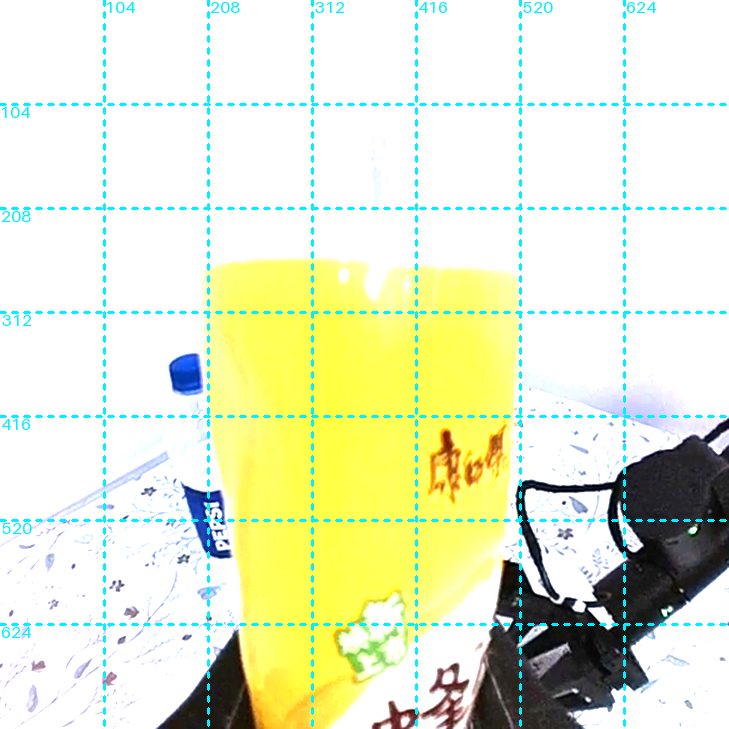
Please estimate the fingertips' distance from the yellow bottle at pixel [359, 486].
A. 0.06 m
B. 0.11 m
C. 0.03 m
A. 0.06 m
